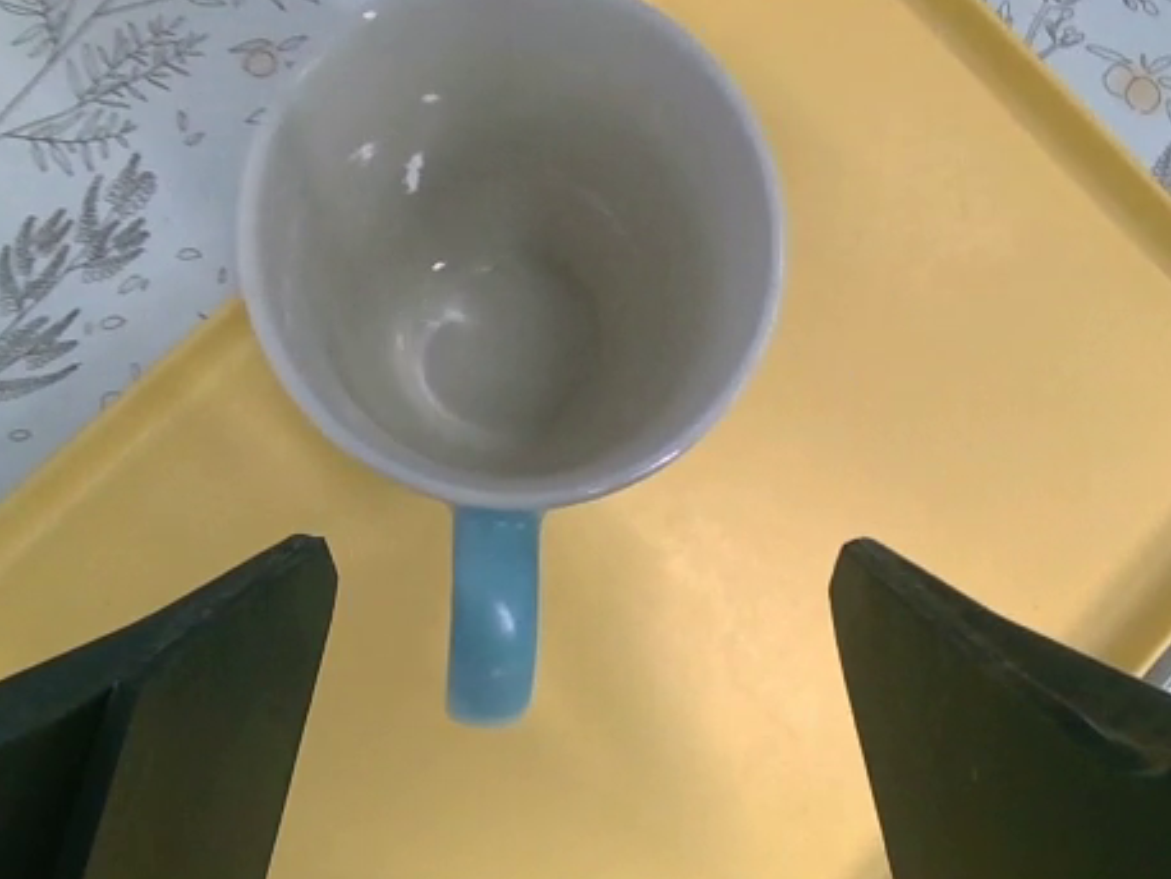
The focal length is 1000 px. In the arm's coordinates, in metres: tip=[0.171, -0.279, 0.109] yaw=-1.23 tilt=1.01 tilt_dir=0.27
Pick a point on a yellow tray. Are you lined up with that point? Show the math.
Yellow tray: pixel (931, 448)
Where the gripper would land if it went straight down: (541, 561)
Offset right in the picture ≈ 0.101 m
Offset up in the picture ≈ 0.029 m
Picture right, in the arm's axes = (cos(yaw), sin(yaw)) = (cos(-1.23), sin(-1.23)) = (0.334, -0.942)
Picture up, in the arm's axes = (-sin(yaw), cos(yaw)) = (0.942, 0.334)
Move = offset right × picture right + offset up × picture up = 0.101 × (0.334, -0.942) + 0.029 × (0.942, 0.334) = (0.061, -0.085) m
Target = tip + move = (0.171, -0.279) + (0.061, -0.085) = (0.232, -0.364) m
Distance to move = √(0.061² + (-0.085)²) = 0.105 m
Lined up (within 0.02 m)? 0.105 ≥ 0.02, so no
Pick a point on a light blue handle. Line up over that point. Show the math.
Light blue handle: pixel (494, 614)
Where the gripper would land if it went straight down: (541, 561)
Offset right in the picture ≈ -0.012 m
Offset up in the picture ≈ -0.010 m
Picture right, in the arm's axes = (cos(yaw), sin(yaw)) = (cos(-1.23), sin(-1.23)) = (0.334, -0.942)
Picture up, in the arm's axes = (-sin(yaw), cos(yaw)) = (0.942, 0.334)
Move = offset right × picture right + offset up × picture up = -0.012 × (0.334, -0.942) + (-0.010) × (0.942, 0.334) = (-0.013, 0.008) m
Target = tip + move = (0.171, -0.279) + (-0.013, 0.008) = (0.158, -0.271) m
Distance to move = √((-0.013)² + 0.008²) = 0.015 m
Lined up before moving (within 0.02 m)? 0.015 < 0.02, so yes
